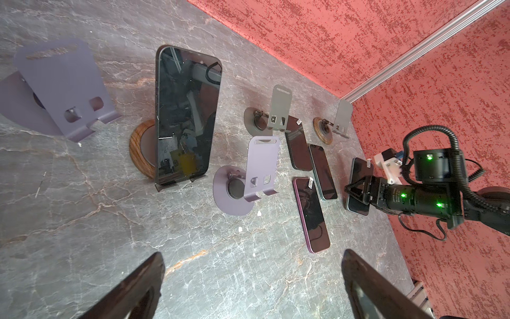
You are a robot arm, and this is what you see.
The distance from the fingertips to the phone stand at x=234, y=192 is 21.0 cm.
Laterally, the black phone at x=296, y=140 lies away from the gripper tips by 12.0 cm right.
The along-axis distance from the fingertips to the black phone at x=296, y=140 works out to 37.9 cm.
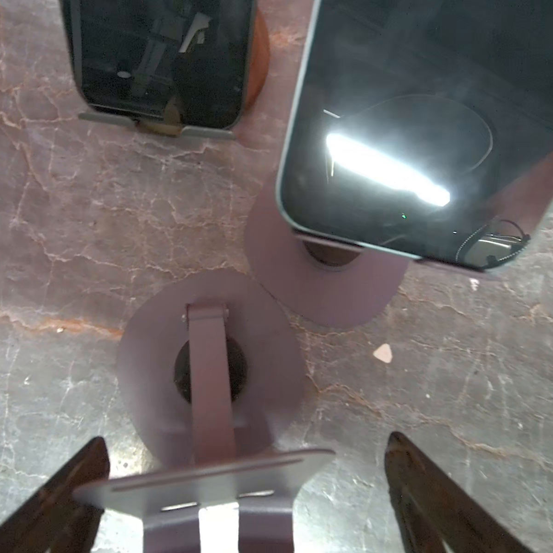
The distance from the fingertips to the phone at x=451, y=98 is 10.5 cm.
Laterally, the small purple stand at x=338, y=296 lies away from the gripper tips by 4.7 cm right.
The along-axis distance from the fingertips to the small purple stand at x=338, y=296 works out to 7.1 cm.
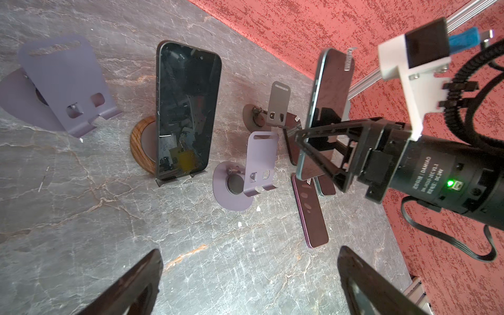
The distance from the fingertips to the phone stand at x=237, y=180 is 21.7 cm.
